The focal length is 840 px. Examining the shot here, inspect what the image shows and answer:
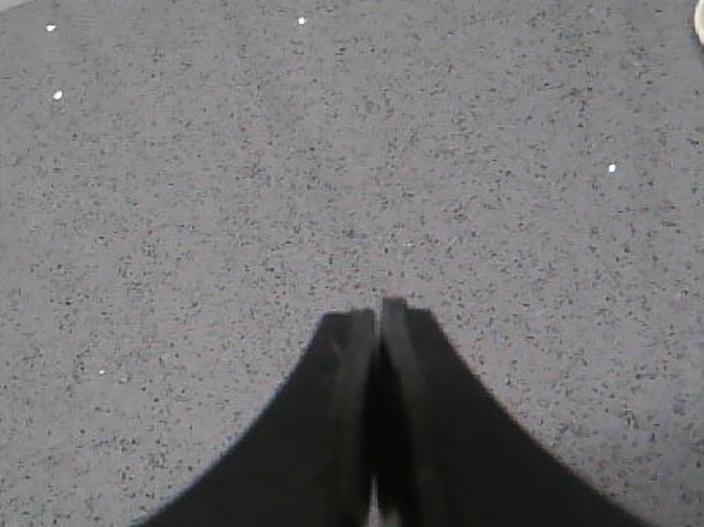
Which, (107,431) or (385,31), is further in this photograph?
(385,31)

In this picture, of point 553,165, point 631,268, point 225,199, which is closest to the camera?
point 631,268

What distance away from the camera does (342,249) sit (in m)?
0.465

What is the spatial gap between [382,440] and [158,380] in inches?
14.57

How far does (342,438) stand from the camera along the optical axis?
8.7 centimetres

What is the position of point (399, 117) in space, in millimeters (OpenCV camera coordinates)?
(28, -87, 495)

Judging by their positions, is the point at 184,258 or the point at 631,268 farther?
the point at 184,258

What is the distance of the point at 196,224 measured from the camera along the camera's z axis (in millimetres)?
508

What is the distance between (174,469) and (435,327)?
1.147 feet

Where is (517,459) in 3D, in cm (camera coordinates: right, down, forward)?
(1.6, 1.8, 8.2)

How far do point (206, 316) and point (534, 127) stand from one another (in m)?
0.210

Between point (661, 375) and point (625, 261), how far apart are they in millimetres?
58

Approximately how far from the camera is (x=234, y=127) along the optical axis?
53.6 centimetres

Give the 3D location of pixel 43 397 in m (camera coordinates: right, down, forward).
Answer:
(-0.171, 0.073, 0.487)

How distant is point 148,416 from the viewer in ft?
1.503

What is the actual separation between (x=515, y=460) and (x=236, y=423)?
36.9cm

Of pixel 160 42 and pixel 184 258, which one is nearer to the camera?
pixel 184 258

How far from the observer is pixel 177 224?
513 millimetres

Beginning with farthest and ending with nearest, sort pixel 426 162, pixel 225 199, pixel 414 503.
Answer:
pixel 225 199 > pixel 426 162 > pixel 414 503

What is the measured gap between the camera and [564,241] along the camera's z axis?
0.422 metres

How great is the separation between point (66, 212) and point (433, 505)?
20.31 inches

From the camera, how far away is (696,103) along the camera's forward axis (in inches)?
17.02

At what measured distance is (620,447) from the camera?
0.369 meters
